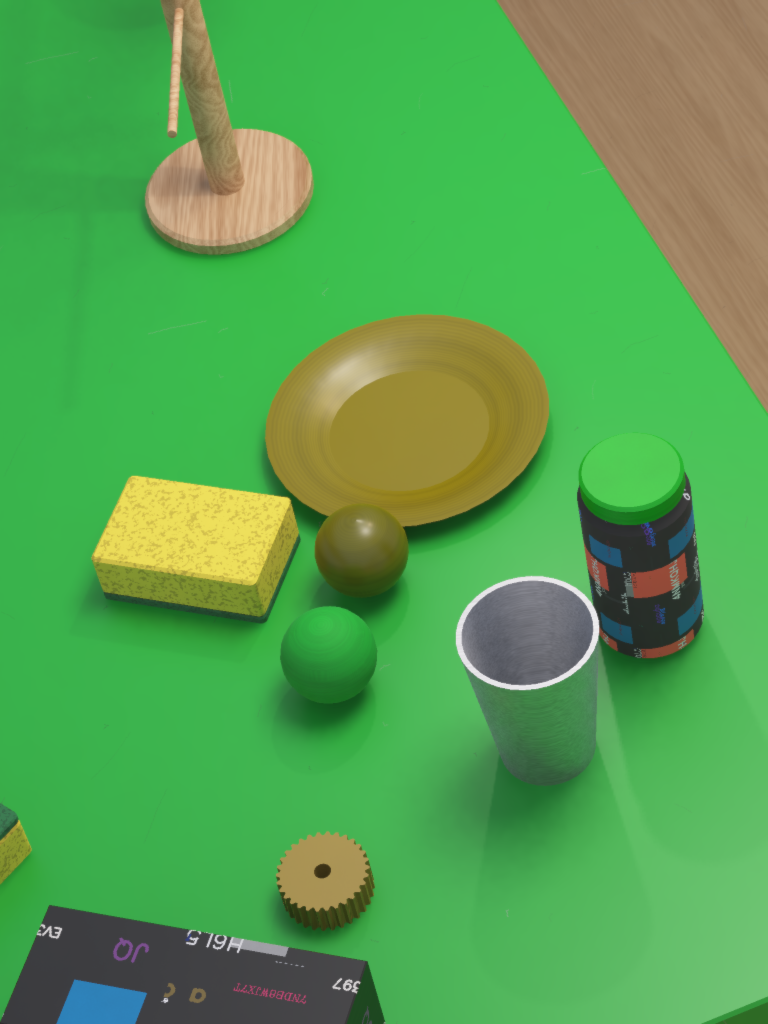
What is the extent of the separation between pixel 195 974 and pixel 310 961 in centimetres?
6.1

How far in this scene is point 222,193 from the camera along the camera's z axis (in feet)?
6.44

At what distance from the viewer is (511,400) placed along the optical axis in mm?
1803

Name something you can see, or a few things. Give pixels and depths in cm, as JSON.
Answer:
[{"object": "gear", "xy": [325, 881], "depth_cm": 157.6}, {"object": "cup", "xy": [532, 651], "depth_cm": 161.9}]

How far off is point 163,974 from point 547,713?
25.1cm

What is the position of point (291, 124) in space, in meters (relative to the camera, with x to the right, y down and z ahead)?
(-0.065, -0.274, 2.023)

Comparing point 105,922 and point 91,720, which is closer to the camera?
point 105,922

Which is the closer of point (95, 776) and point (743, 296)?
point (95, 776)

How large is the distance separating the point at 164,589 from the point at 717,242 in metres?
1.17

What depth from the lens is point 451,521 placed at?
1759 mm

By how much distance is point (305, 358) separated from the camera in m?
1.85

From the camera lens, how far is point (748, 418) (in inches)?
69.98

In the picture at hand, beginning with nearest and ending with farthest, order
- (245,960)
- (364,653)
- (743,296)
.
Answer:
(245,960) → (364,653) → (743,296)

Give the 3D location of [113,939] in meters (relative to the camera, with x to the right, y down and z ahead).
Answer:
(-0.143, 0.226, 1.513)

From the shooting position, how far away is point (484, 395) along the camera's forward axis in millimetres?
1817

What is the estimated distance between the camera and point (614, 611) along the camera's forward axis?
1.64 m

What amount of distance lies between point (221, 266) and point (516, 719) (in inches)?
19.84

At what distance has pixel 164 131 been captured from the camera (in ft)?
6.69
